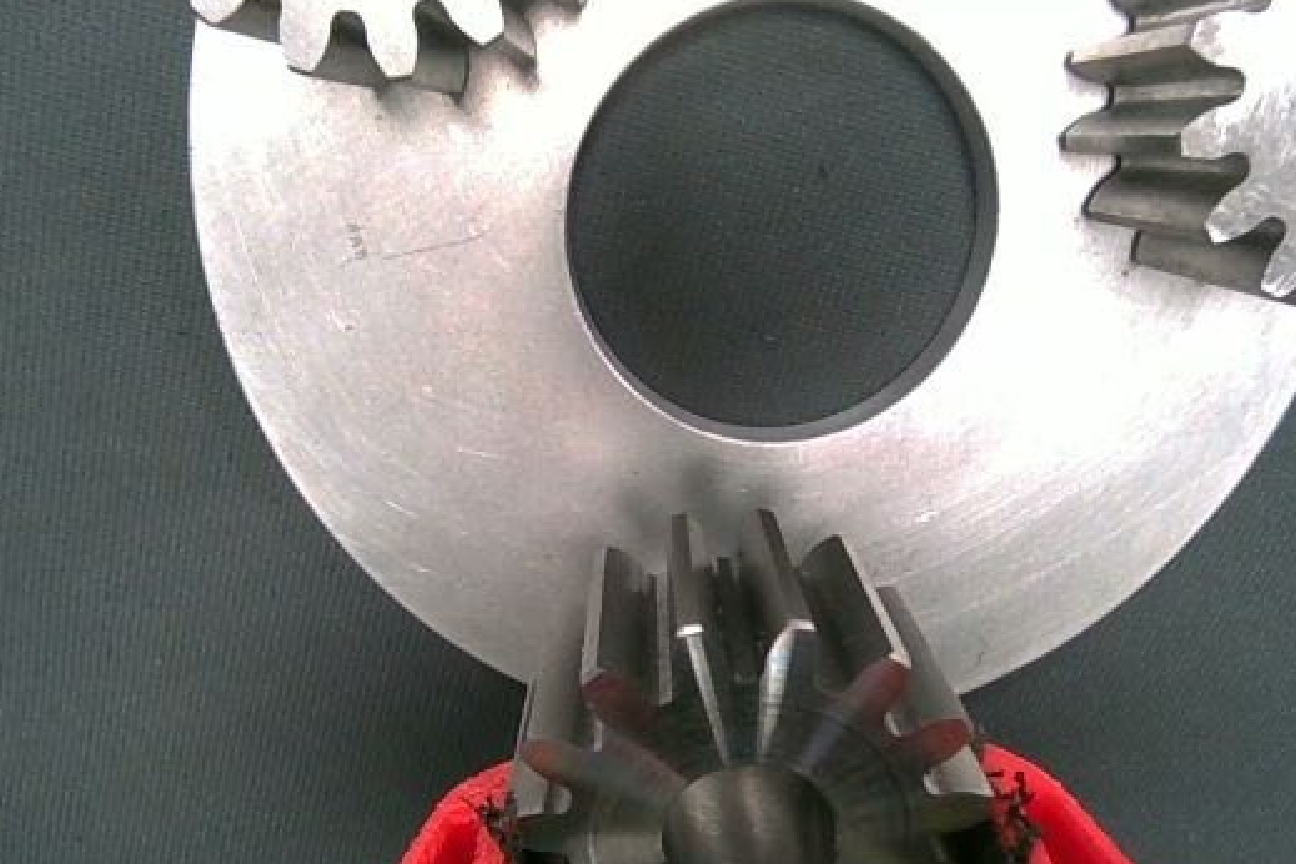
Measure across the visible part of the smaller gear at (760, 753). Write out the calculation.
True size ≈ 3.8 cm
Opposite edges: (518, 773), (969, 736)
Size in pixels = √((969 - 518)² + (773 - 736)²) = 453 px
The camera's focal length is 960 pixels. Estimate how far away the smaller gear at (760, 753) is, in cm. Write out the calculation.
Depth = focal length × true size / size in pixels = 960 × 3.8 / 453 = 8.1 cm
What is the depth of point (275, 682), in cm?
14.1
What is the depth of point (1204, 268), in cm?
9.7
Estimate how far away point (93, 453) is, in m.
0.127
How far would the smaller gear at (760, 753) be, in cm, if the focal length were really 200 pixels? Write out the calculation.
Depth = focal length × true size / size in pixels = 200 × 3.8 / 453 = 1.7 cm
